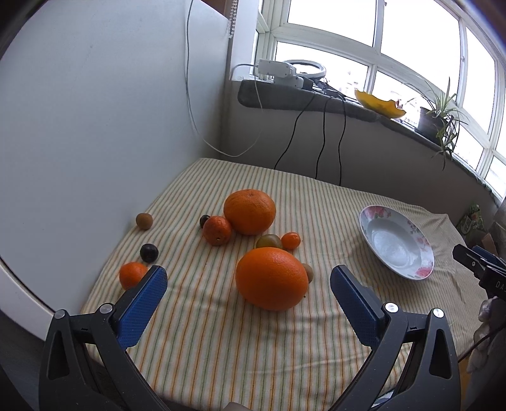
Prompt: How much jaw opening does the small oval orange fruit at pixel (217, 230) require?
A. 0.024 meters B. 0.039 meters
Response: B

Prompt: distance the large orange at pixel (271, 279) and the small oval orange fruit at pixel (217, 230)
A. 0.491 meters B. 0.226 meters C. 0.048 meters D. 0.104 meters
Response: D

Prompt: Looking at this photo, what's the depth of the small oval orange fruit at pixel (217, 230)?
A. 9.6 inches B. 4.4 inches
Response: A

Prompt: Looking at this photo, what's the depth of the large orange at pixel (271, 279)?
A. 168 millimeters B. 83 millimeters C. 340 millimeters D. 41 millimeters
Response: A

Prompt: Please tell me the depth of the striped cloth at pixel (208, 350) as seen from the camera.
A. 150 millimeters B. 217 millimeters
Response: A

